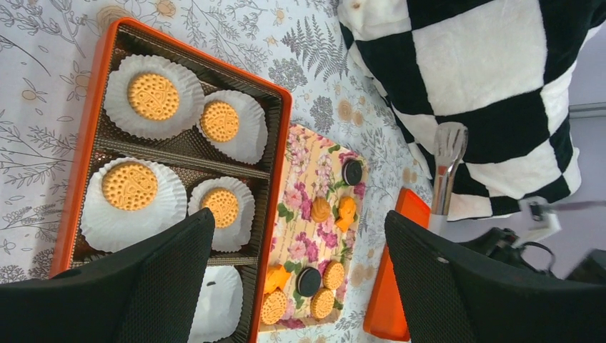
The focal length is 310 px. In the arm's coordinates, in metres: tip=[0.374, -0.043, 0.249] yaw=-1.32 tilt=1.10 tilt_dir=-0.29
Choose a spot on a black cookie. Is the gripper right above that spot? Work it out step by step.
Black cookie: pixel (310, 278)
Going straight down, the gripper lands at: (144, 192)
Error right in the image ≈ 0.243 m
Error up in the image ≈ -0.145 m
Image right, in the arm's axes = (cos(yaw), sin(yaw)) = (cos(-1.32), sin(-1.32)) = (0.248, -0.969)
Image up, in the arm's axes = (-sin(yaw), cos(yaw)) = (0.969, 0.248)
Move = error right × image right + error up × image up = 0.243 × (0.248, -0.969) + (-0.145) × (0.969, 0.248) = (-0.080, -0.271) m
Goal = tip + move = (0.374, -0.043) + (-0.080, -0.271) = (0.294, -0.314) m
Length of the move = √((-0.080)² + (-0.271)²) = 0.283 m
Lined up (within 0.02 m)? 0.283 ≥ 0.02, so no
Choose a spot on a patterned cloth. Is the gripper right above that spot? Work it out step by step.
Patterned cloth: pixel (276, 38)
Going straight down, the gripper lands at: (144, 192)
Error right in the image ≈ 0.178 m
Error up in the image ≈ 0.210 m
Image right, in the arm's axes = (cos(yaw), sin(yaw)) = (cos(-1.32), sin(-1.32)) = (0.248, -0.969)
Image up, in the arm's axes = (-sin(yaw), cos(yaw)) = (0.969, 0.248)
Move = error right × image right + error up × image up = 0.178 × (0.248, -0.969) + 0.210 × (0.969, 0.248) = (0.248, -0.120) m
Goal = tip + move = (0.374, -0.043) + (0.248, -0.120) = (0.622, -0.163) m
Length of the move = √(0.248² + (-0.120)²) = 0.276 m
Lined up (within 0.02 m)? 0.276 ≥ 0.02, so no
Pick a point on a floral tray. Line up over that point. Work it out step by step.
Floral tray: pixel (310, 244)
Going straight down, the gripper lands at: (144, 192)
Error right in the image ≈ 0.252 m
Error up in the image ≈ -0.095 m
Image right, in the arm's axes = (cos(yaw), sin(yaw)) = (cos(-1.32), sin(-1.32)) = (0.248, -0.969)
Image up, in the arm's axes = (-sin(yaw), cos(yaw)) = (0.969, 0.248)
Move = error right × image right + error up × image up = 0.252 × (0.248, -0.969) + (-0.095) × (0.969, 0.248) = (-0.030, -0.268) m
Goal = tip + move = (0.374, -0.043) + (-0.030, -0.268) = (0.344, -0.311) m
Length of the move = √((-0.030)² + (-0.268)²) = 0.270 m
Lined up before moving (within 0.02 m)? 0.270 ≥ 0.02, so no
